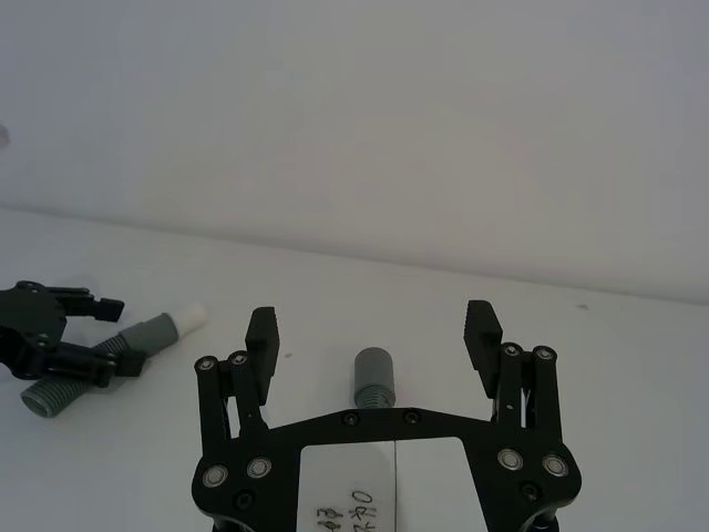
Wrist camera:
Comparing how far pixel x=327, y=142 and pixel x=263, y=466 are from the camera, the nearer is pixel x=263, y=466.
Comparing how far pixel x=691, y=258 and pixel x=59, y=146 are from the camera, the farther is pixel x=59, y=146.
Looking through the camera, pixel x=23, y=32 is about 42 centimetres away.
